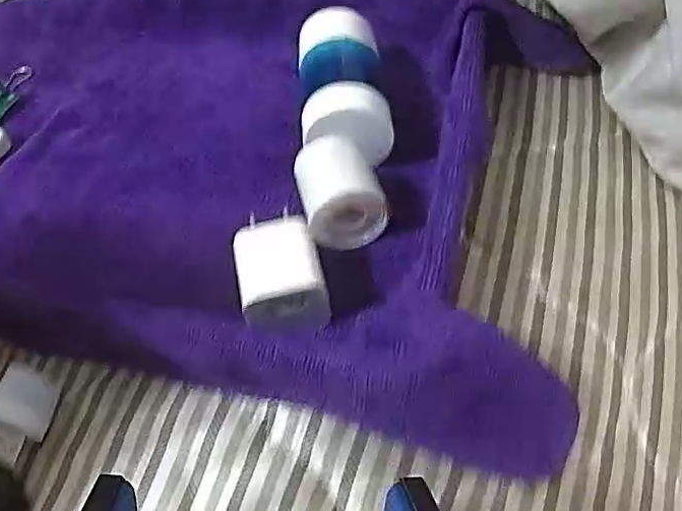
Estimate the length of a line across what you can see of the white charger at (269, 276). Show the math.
Actual size ≈ 2.8 cm
Opposite edges: (236, 282), (323, 267)
Size in pixels = √((323 − 236)² + (282 − 267)²) = 88 px
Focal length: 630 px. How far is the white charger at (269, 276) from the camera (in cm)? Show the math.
Depth = focal length × actual size / size in pixels = 630 × 2.8 / 88 = 20.0 cm
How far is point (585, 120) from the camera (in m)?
0.25
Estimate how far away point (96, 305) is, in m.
0.20
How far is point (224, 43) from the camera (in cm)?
31.0
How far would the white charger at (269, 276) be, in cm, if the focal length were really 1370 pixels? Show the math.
Depth = focal length × actual size / size in pixels = 1370 × 2.8 / 88 = 43.6 cm
